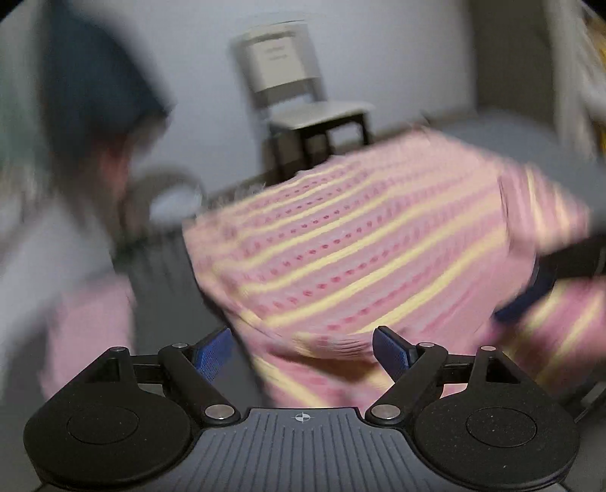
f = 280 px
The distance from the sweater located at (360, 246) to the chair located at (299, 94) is 1.44 metres.
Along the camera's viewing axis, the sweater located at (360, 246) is 0.31 metres out.
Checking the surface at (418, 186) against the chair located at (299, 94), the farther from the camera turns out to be the chair located at (299, 94).
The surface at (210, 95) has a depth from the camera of 1.26 metres.
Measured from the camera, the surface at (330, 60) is 1.39 metres away.
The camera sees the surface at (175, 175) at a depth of 1.40 metres.
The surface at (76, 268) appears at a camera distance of 0.84 metres.
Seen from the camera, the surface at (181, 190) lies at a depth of 1.22 metres.
